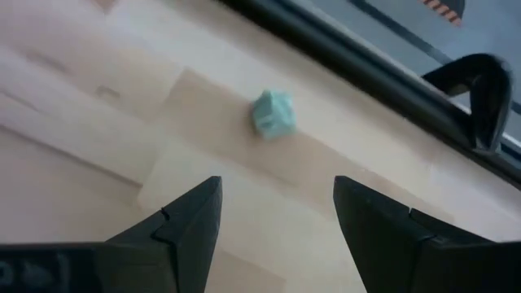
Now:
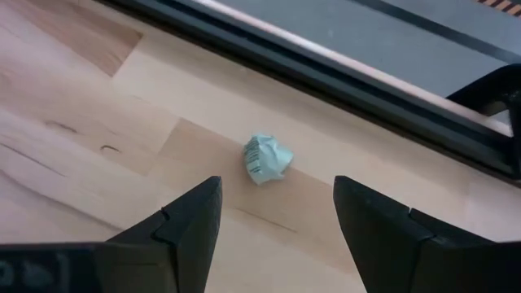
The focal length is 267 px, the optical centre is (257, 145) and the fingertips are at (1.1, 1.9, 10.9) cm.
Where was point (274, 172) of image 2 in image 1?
[287, 128]
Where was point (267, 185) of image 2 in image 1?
[274, 139]
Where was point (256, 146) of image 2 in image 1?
[269, 101]
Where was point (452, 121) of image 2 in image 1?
[427, 96]
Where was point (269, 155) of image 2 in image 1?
[284, 111]
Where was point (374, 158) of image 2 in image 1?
[360, 121]
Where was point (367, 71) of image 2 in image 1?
[362, 41]
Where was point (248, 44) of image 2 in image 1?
out of view
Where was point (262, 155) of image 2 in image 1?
[276, 110]
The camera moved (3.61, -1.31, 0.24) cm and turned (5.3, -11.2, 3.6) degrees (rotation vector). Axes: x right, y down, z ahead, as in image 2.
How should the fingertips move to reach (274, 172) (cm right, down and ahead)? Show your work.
Same point in image 1: (287, 128)
Lens distortion: small
Corrected for the turn = (287, 128) rotated by (-5.3, 11.2, -3.6) degrees = (341, 149)
Shift in x = 341 - 274 = 67 px
Pixels from centre = 341 - 257 = 84 px
Depth = (focal length · move right - pixels from centre · move ahead) / shift = (267 · 3.61 - 84 · 0.24) / 67 = (963.87 - 20.16) / 67 = 943.71 / 67 = 14.1 cm
Right of the camera = (x - centre x) · depth / focal length = (274 - 257) · 14.1 / 267 = 0.9 cm
Down from the camera = (y - centre y) · depth / focal length = (172 - 145) · 14.1 / 267 = 1.4 cm
Offset = (right, down, depth) - fingertips = (0.9, 1.4, 14.1) - (1.1, 1.9, 10.9) = (-0.2, -0.5, 3.2) cm
Would the fingertips close on that exact spot? no
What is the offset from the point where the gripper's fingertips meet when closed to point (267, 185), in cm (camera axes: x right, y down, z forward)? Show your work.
Same point in image 1: (274, 139)
Lens distortion: small
Corrected for the turn = (274, 139) rotated by (-5.3, 11.2, -3.6) degrees = (328, 161)
Shift in x = 328 - 267 = 61 px
Pixels from centre = 328 - 257 = 71 px
Depth = (focal length · move right - pixels from centre · move ahead) / shift = (267 · 3.61 - 71 · 0.24) / 61 = (963.87 - 17.04) / 61 = 946.83 / 61 = 15.5 cm
Right of the camera = (x - centre x) · depth / focal length = (267 - 257) · 15.5 / 267 = 0.6 cm
Down from the camera = (y - centre y) · depth / focal length = (185 - 145) · 15.5 / 267 = 2.3 cm
Offset = (right, down, depth) - fingertips = (0.6, 2.3, 15.5) - (1.1, 1.9, 10.9) = (-0.5, 0.4, 4.6) cm
Would the fingertips close on that exact spot? no
